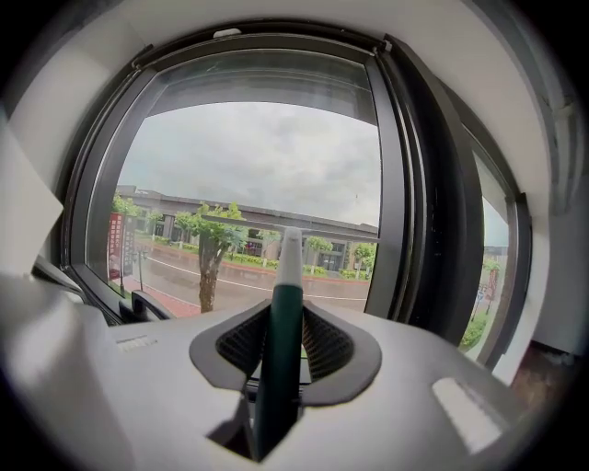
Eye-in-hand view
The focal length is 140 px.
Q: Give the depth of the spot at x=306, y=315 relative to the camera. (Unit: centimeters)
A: about 9.0 cm
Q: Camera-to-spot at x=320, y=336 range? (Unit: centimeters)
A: about 7.3 cm
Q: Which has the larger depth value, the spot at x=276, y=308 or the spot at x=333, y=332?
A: the spot at x=276, y=308
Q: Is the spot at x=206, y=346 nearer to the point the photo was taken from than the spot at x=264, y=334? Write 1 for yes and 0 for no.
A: 1
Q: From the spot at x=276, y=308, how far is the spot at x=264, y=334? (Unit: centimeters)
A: about 2.3 cm
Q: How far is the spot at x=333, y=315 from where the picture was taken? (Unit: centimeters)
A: about 7.4 cm
